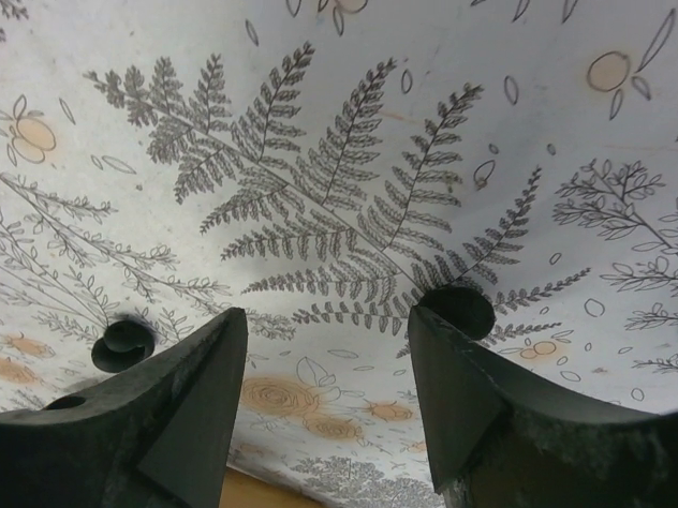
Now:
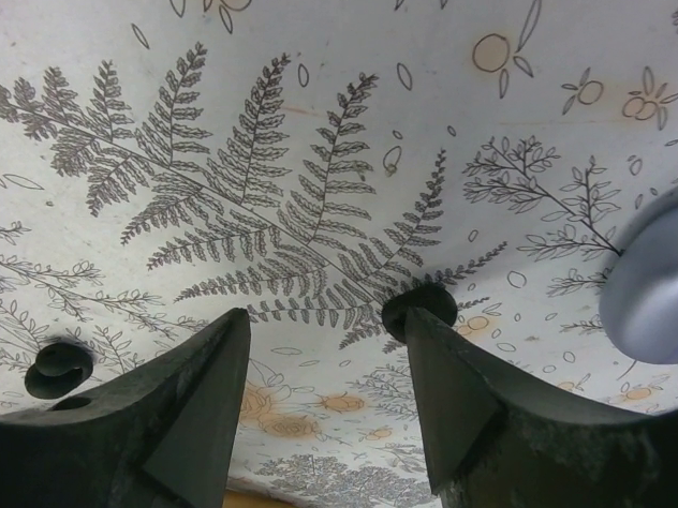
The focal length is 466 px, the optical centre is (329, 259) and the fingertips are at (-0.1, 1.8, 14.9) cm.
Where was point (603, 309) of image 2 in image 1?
out of view
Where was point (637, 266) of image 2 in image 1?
out of view
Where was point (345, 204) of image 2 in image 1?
[428, 214]
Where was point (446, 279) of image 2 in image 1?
[519, 299]
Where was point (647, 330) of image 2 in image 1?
out of view
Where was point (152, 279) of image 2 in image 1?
[224, 269]
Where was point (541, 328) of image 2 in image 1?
[612, 361]
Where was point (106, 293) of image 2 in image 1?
[178, 278]
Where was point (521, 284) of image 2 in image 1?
[599, 313]
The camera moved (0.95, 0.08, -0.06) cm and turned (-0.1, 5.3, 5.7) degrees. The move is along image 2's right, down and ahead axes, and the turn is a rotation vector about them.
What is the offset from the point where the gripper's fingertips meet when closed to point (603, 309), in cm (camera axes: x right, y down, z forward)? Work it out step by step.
Same point in image 1: out of view, so can't triangulate
Depth ≈ 15.5 cm
Right of the camera = (x - centre x) · depth / focal length = (603 - 329) · 15.5 / 466 = 9.1 cm
Down from the camera = (y - centre y) · depth / focal length = (309 - 259) · 15.5 / 466 = 1.7 cm
From the fingertips = (right, down, depth) - fingertips = (9.1, 1.7, 15.5) - (-0.1, 1.8, 14.9) = (9.2, -0.1, 0.6) cm
If I closed now, would that point be between the fingertips? no
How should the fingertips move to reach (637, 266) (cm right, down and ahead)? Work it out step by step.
Same point in image 1: out of view, so can't triangulate
Depth ≈ 13.6 cm
Right of the camera = (x - centre x) · depth / focal length = (637 - 329) · 13.6 / 466 = 9.0 cm
Down from the camera = (y - centre y) · depth / focal length = (266 - 259) · 13.6 / 466 = 0.2 cm
From the fingertips = (right, down, depth) - fingertips = (9.0, 0.2, 13.6) - (-0.1, 1.8, 14.9) = (9.1, -1.6, -1.3) cm
If I closed now, would that point be between the fingertips? no
